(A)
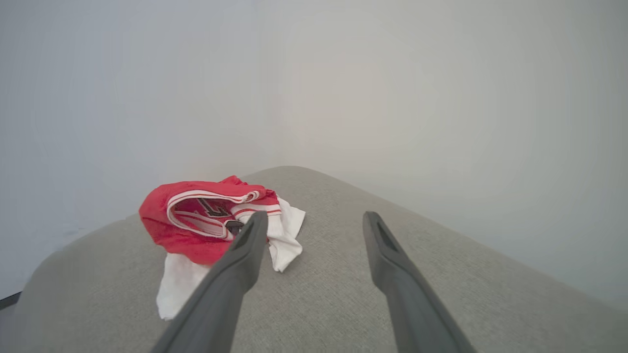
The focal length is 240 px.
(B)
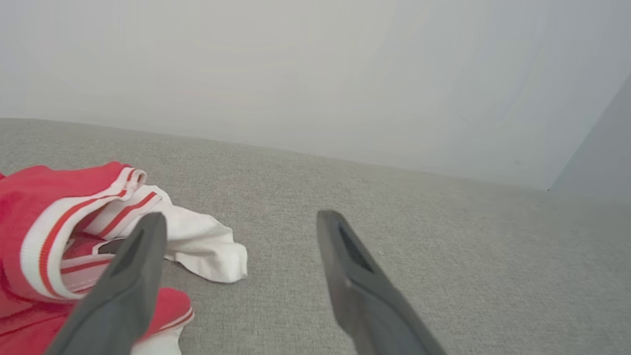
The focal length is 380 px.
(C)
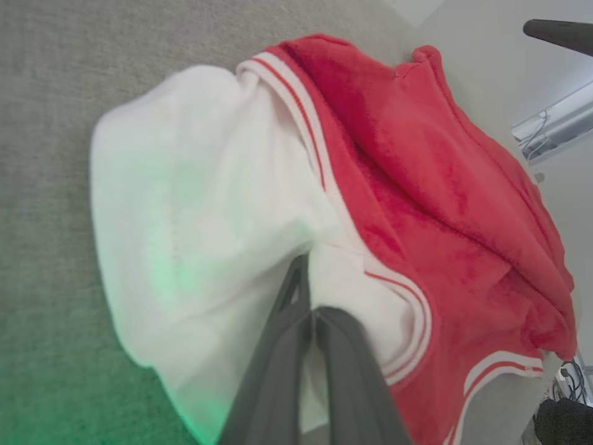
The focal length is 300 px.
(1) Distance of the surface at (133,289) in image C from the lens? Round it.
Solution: 3 inches
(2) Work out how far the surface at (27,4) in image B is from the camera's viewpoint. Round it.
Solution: 18 inches
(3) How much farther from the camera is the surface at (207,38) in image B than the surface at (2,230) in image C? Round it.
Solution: 19 inches
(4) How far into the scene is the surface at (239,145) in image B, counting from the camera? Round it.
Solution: 17 inches
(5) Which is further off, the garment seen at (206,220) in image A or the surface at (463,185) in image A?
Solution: The surface at (463,185) in image A
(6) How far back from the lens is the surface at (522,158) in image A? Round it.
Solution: 15 inches
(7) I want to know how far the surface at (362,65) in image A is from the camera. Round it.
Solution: 22 inches
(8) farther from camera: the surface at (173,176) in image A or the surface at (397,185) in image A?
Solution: The surface at (173,176) in image A
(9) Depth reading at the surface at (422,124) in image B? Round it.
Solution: 27 inches
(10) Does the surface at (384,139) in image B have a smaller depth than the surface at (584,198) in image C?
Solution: Yes
